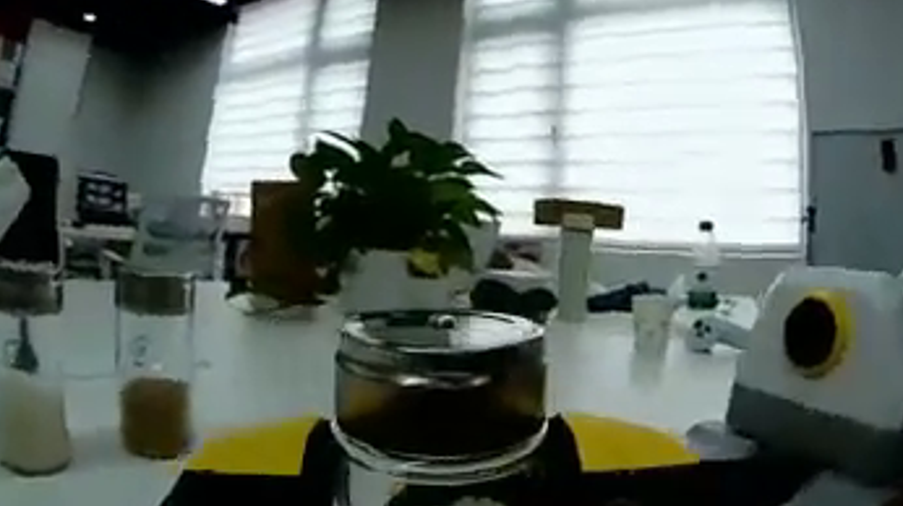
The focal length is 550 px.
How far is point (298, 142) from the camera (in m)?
3.597
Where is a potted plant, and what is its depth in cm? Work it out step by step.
Location: (390, 215)
Endpoints: (300, 222), (492, 208)
Size in the image = √((492 - 300)² + (222 - 208)²) = 193 px
Actual size ≈ 34.9 cm
Distance from the camera = focal length · actual size / size in the image = 550 · 34.9 / 193 = 99.5 cm
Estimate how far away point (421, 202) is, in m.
0.950
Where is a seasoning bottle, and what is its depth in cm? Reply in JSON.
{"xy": [152, 301], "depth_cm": 29.5}
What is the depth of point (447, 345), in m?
0.093
